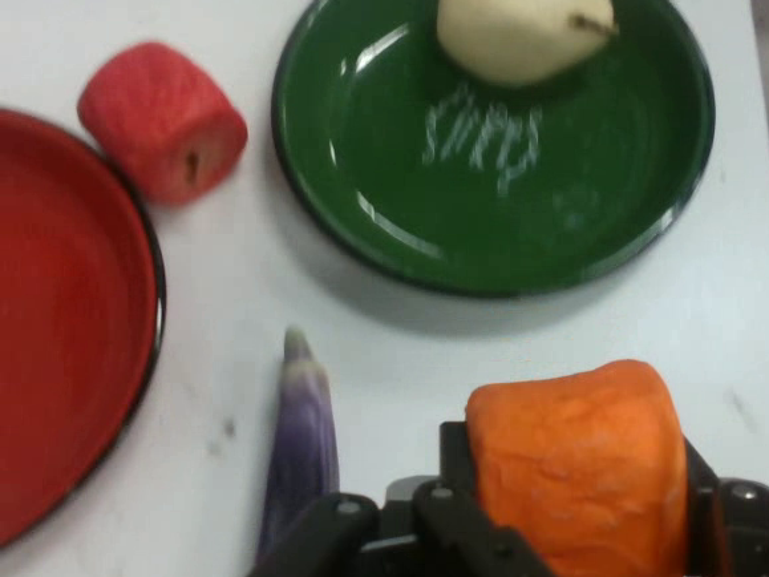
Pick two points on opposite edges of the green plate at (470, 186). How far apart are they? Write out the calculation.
Real size ≈ 21.2 cm
Edges: (276, 147), (709, 147)
Apparent size = 709 - 276 = 433 px
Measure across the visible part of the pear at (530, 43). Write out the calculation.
Real size ≈ 8.4 cm
Edges: (441, 43), (606, 43)
Apparent size = 606 - 441 = 165 px
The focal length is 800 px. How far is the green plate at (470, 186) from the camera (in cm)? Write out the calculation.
Depth = focal length · real size / apparent size = 800 · 21.2 / 433 = 39.2 cm
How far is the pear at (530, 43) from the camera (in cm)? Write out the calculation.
Depth = focal length · real size / apparent size = 800 · 8.4 / 165 = 40.7 cm
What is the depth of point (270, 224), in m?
0.419
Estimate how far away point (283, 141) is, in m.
0.398
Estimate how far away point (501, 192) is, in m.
0.422
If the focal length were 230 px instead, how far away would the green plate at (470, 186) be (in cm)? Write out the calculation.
Depth = focal length · real size / apparent size = 230 · 21.2 / 433 = 11.3 cm
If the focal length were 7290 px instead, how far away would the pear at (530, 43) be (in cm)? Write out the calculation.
Depth = focal length · real size / apparent size = 7290 · 8.4 / 165 = 371.1 cm
